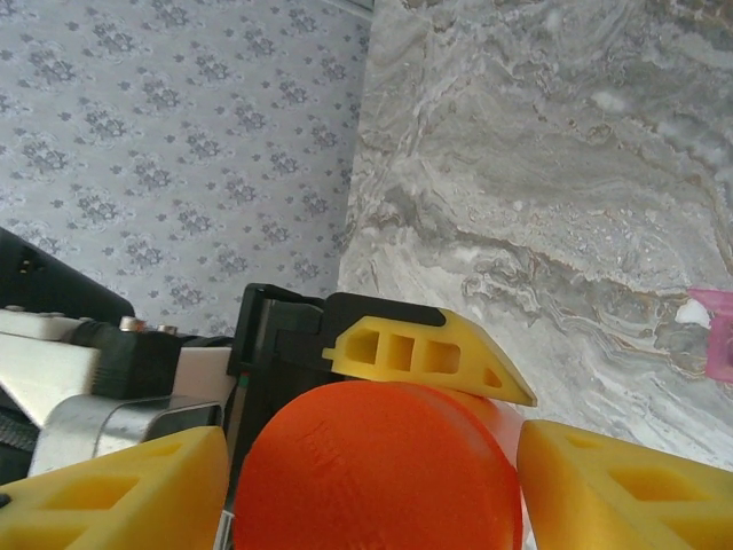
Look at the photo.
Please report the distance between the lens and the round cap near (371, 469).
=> Somewhere near 7.9 cm.
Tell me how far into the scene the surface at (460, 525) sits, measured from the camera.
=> 7.5 cm, roughly.
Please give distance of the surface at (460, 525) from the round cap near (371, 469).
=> It's about 1.8 cm.
